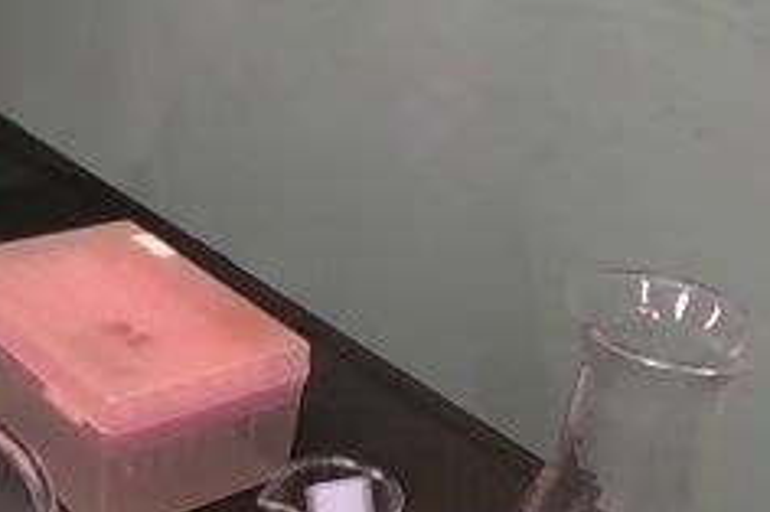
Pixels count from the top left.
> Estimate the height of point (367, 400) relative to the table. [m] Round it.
It's 0.00 m up.
